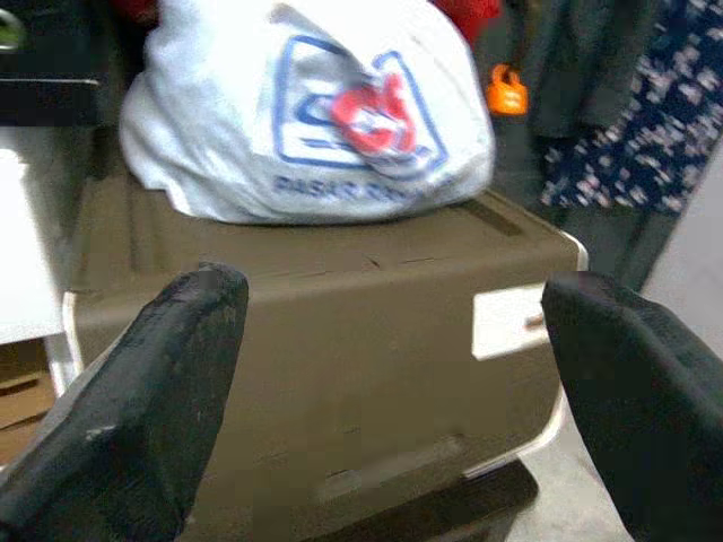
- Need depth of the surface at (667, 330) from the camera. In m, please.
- 0.070 m
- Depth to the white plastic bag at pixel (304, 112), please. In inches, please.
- 14.2 in
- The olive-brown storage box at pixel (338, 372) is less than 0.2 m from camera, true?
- no
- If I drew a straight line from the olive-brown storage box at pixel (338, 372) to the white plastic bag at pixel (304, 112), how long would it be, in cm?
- 20.1 cm
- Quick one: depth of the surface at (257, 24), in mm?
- 339 mm
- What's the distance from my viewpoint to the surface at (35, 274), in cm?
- 37.8 cm
